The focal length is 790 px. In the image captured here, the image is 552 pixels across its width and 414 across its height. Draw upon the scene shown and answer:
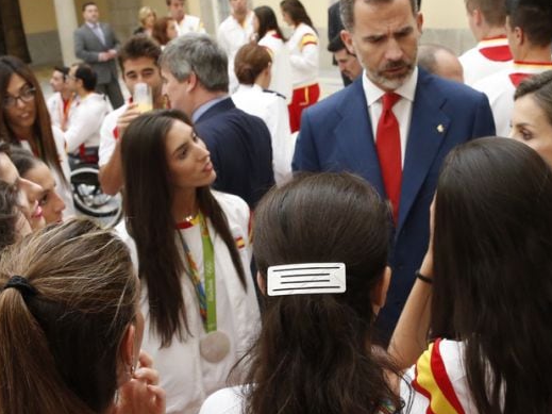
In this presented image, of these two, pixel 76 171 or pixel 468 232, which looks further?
pixel 76 171

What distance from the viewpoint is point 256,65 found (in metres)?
5.06

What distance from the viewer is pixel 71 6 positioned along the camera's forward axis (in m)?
17.8

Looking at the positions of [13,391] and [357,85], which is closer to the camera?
[13,391]

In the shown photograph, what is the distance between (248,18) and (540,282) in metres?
9.30

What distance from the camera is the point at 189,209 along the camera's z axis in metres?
2.64

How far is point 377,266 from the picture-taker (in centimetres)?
153

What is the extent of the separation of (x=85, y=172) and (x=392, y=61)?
16.1 feet

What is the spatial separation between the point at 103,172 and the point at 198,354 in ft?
5.43

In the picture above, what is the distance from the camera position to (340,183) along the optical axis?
62.4 inches

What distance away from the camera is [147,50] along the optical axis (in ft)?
15.0

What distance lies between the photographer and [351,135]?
2.72 meters

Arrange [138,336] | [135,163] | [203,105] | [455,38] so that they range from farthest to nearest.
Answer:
[455,38]
[203,105]
[135,163]
[138,336]

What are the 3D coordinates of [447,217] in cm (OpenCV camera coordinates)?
(33, 2, 154)

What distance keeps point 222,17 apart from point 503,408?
657 inches

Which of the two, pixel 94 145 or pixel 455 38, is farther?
pixel 455 38

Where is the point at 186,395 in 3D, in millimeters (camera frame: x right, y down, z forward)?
(-278, 587, 2470)

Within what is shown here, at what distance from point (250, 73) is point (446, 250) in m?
3.73

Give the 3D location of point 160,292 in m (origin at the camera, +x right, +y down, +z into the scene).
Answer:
(-0.36, 0.26, 2.43)

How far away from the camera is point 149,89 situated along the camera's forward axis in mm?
4500

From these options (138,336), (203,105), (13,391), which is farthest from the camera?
(203,105)

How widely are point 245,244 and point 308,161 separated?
0.39 metres

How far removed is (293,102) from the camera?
25.7 feet
